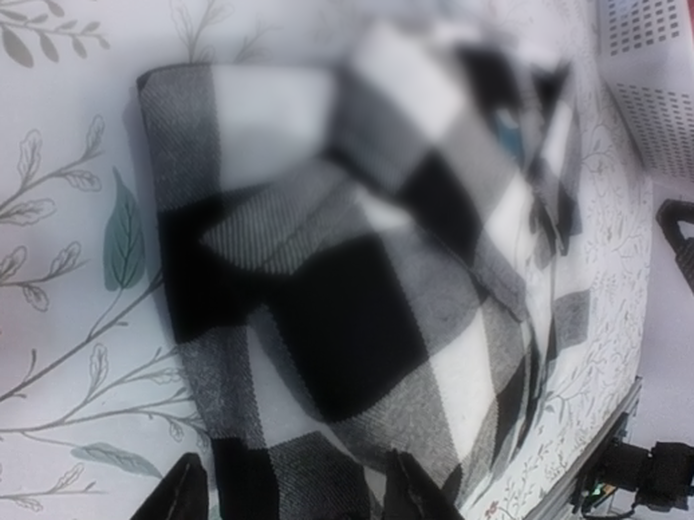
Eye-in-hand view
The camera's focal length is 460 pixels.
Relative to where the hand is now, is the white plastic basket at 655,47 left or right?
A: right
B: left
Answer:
A
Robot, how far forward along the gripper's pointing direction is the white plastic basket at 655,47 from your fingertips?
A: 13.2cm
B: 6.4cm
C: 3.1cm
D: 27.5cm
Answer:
D
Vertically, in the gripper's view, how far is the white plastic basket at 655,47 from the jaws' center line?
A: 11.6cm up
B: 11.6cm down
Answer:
A
